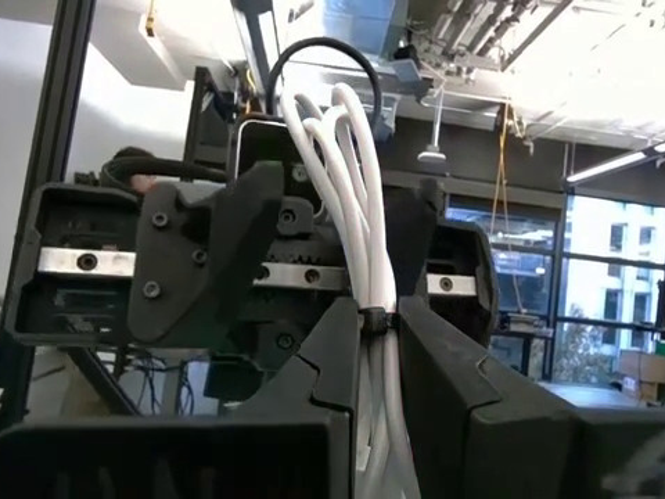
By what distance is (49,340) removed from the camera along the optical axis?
5.76 inches

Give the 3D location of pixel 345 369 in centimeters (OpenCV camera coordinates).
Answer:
(0.2, 1.9, 6.9)

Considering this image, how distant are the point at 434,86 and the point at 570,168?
1.748 metres

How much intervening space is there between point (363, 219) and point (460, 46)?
3397 mm

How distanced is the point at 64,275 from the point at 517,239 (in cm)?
441.5

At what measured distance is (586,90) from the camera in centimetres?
349.8

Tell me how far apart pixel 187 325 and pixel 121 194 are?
2.30 inches

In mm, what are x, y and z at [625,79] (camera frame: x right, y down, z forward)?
(2275, -1317, 3309)

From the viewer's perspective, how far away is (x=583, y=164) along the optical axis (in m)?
4.190

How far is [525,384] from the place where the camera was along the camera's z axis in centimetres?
6.3

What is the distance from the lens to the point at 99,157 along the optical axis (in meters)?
3.628

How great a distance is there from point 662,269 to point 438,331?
518.3cm

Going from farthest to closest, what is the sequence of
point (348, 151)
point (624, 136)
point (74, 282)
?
1. point (624, 136)
2. point (74, 282)
3. point (348, 151)

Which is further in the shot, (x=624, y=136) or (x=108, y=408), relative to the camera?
(x=624, y=136)

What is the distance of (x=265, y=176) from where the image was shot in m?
0.122

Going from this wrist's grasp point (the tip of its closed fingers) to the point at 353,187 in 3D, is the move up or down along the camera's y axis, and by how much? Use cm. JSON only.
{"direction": "up", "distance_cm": 3.3}

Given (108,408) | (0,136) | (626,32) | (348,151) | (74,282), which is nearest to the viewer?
(348,151)

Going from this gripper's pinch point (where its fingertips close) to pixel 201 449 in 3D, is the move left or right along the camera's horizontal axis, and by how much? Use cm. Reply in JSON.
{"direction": "left", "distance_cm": 2.3}

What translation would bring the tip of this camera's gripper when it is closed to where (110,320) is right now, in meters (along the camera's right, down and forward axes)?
(-0.089, 0.008, 0.043)

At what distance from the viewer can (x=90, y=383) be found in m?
0.559

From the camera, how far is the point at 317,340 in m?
0.080

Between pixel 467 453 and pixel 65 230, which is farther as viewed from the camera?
pixel 65 230

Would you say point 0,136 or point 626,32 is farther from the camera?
point 0,136

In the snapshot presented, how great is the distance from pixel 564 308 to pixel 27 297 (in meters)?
4.636

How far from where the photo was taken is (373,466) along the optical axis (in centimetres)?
9.4

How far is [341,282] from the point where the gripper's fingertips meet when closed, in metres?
0.069

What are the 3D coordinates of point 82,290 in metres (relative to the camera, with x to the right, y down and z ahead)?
(-0.087, 0.014, 0.155)
